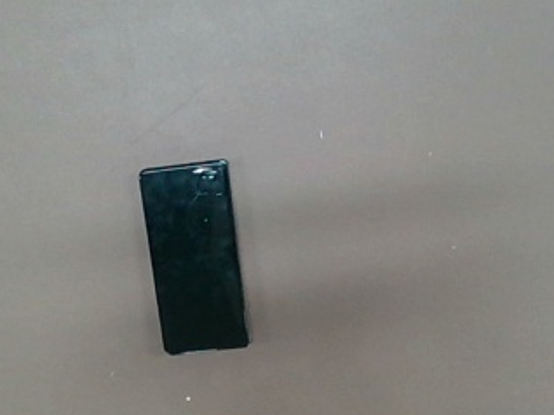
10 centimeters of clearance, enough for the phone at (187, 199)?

Yes

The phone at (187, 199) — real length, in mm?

156 millimeters

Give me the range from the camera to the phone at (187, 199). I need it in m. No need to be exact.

0.55 meters

